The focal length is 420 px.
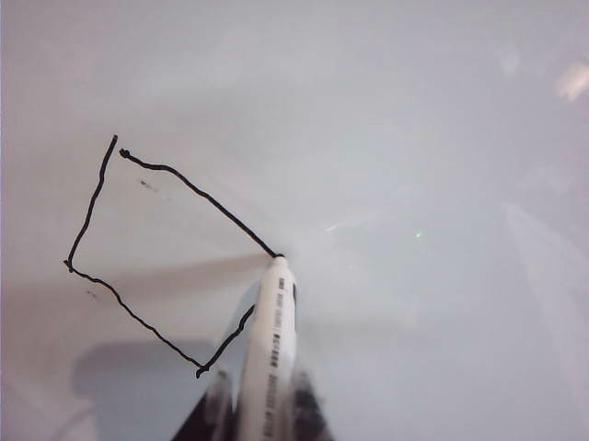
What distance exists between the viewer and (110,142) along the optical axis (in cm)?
20.4

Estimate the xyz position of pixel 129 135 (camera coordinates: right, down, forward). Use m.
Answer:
(-0.081, -0.040, 0.199)

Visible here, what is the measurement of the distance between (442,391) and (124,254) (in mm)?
168

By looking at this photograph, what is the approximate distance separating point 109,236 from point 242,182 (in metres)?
0.087

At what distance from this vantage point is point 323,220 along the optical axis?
177 mm

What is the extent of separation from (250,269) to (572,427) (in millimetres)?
147

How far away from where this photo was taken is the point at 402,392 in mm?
187

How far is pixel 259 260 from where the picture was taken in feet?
0.633

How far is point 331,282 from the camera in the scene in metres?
0.183

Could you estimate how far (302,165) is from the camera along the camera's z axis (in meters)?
0.173

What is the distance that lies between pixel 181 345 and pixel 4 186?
0.447ft

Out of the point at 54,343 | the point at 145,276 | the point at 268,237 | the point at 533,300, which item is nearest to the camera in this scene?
the point at 533,300

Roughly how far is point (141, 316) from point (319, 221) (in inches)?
4.79

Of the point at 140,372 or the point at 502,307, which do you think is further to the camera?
the point at 140,372

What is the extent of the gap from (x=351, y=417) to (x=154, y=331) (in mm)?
114

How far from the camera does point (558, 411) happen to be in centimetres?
16.5

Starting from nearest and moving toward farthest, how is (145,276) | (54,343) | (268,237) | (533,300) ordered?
(533,300)
(268,237)
(145,276)
(54,343)

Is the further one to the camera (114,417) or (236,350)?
(114,417)

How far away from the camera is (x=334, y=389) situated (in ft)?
0.653

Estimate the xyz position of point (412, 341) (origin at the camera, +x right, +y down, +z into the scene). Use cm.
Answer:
(4.8, 5.2, 17.7)

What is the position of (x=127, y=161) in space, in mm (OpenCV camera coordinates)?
(-83, -28, 203)

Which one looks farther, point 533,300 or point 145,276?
point 145,276

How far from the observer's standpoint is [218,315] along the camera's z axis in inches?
8.31
